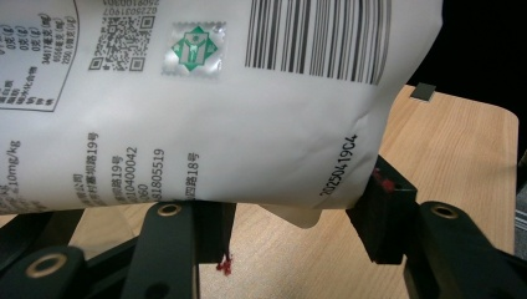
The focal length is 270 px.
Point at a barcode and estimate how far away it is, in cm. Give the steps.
Pixel: (317, 37)
Edge pixels: (248, 28), (388, 43)
Apparent size = sqrt((388 - 248)^2 + (43 - 28)^2) = 141 px
Real size: about 2.9 cm
Depth = focal length * real size / apparent size = 270 * 2.9 / 141 = 5.6 cm
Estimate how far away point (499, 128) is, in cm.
26.9
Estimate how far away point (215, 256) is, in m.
0.07
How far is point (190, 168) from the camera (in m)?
0.06
